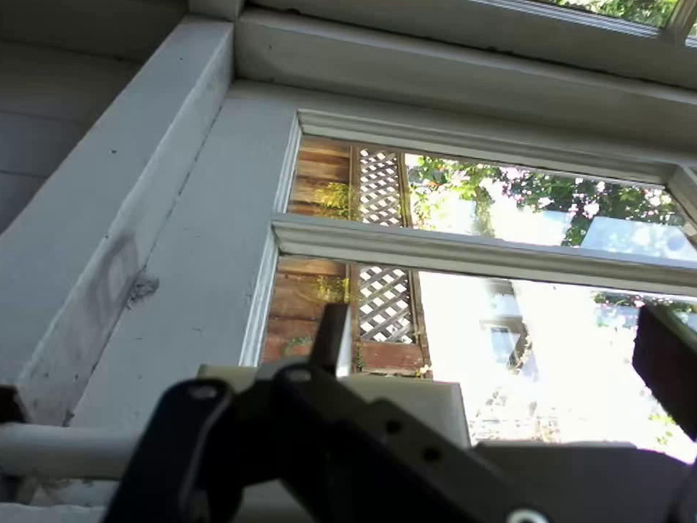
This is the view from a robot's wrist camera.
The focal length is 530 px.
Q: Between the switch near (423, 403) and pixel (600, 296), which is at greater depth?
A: pixel (600, 296)
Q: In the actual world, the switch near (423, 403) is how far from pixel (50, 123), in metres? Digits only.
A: 0.385
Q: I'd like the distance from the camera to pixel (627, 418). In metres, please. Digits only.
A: 0.319
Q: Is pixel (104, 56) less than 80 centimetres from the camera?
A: yep
